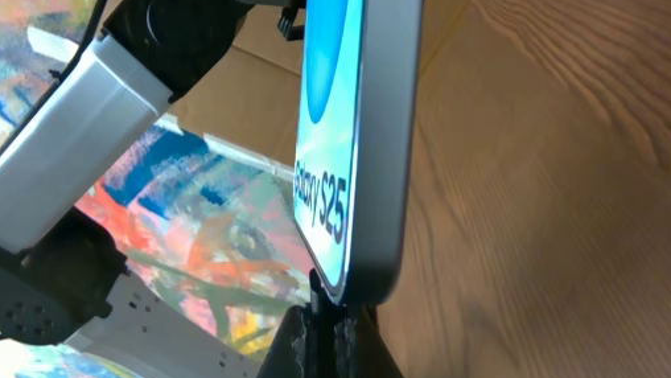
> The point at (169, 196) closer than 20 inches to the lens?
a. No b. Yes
a. No
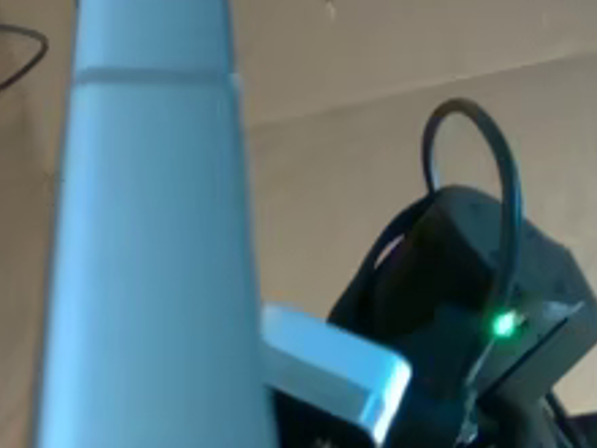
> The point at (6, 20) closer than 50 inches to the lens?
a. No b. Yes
b. Yes
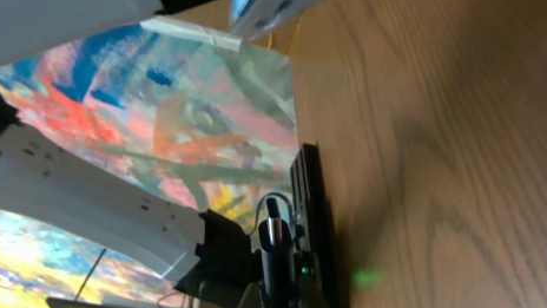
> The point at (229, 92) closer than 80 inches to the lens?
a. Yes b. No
a. Yes
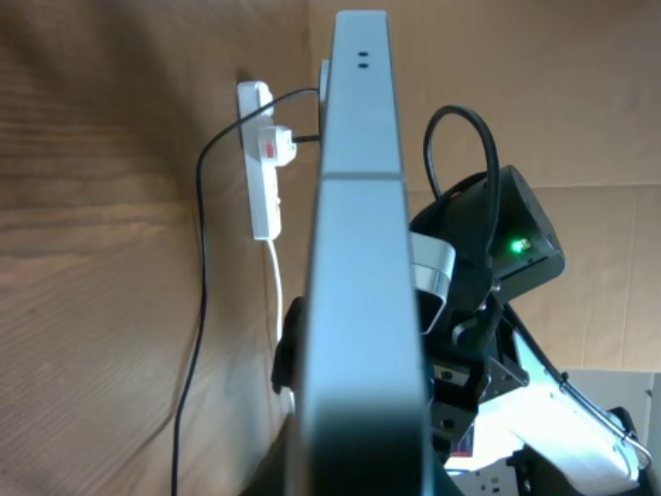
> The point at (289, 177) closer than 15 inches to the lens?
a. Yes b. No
b. No
